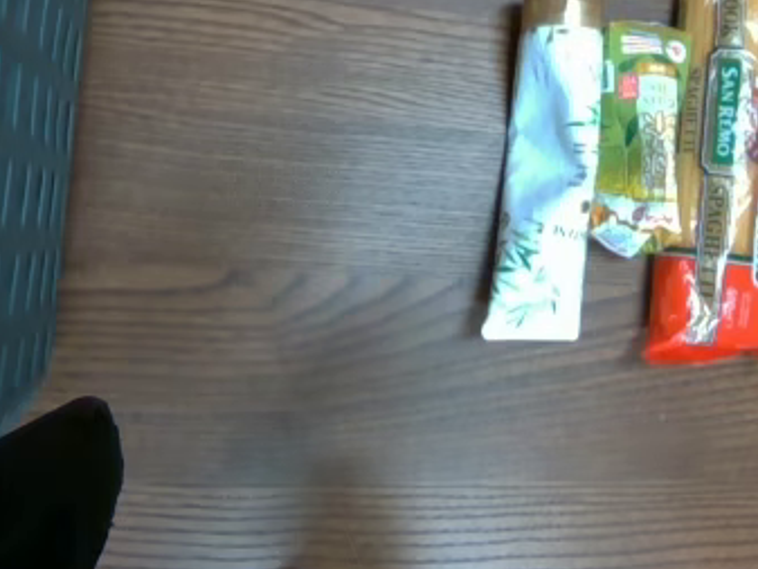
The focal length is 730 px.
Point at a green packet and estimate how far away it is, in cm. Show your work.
Position in the image: (635, 223)
Endpoints: (633, 255), (645, 24)
Size in the image = √((645 − 633)² + (255 − 24)²) = 231 px
Real size ≈ 13.8 cm
Depth = focal length × real size ÷ size in the image = 730 × 13.8 ÷ 231 = 43.6 cm
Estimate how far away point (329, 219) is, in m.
0.43
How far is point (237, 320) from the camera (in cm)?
41.7
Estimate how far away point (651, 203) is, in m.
0.43
